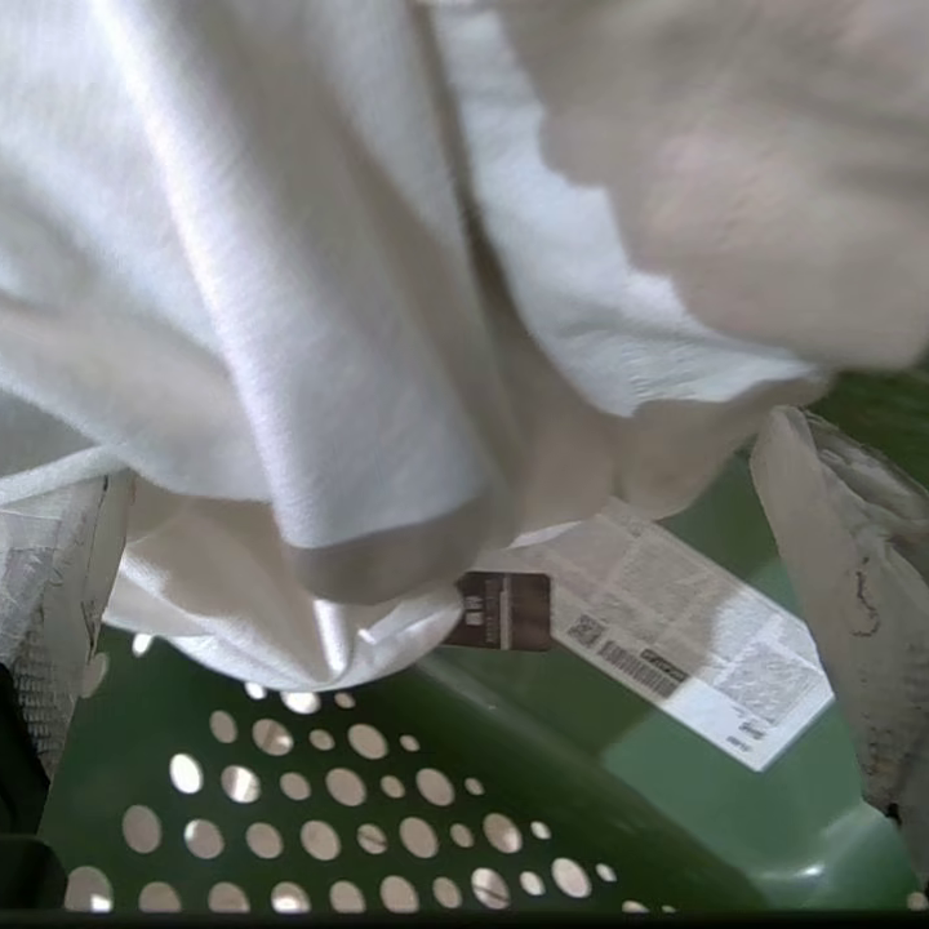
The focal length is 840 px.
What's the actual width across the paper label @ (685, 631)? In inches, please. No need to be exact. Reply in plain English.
From the image, the width of the paper label @ (685, 631) is estimated at 3 in.

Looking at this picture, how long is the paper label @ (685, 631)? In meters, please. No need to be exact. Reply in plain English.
The longest visible dimension of the paper label @ (685, 631) is 0.14 m.

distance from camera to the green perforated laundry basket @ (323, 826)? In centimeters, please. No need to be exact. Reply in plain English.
In camera coordinates, the green perforated laundry basket @ (323, 826) has a depth of 31 cm.

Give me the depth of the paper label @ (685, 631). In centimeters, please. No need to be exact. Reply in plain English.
Seen from the camera, the paper label @ (685, 631) lies at a depth of 36 cm.

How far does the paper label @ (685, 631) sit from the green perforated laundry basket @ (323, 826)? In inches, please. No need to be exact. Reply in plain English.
Straight-line distance, the green perforated laundry basket @ (323, 826) to the paper label @ (685, 631): 7 in.

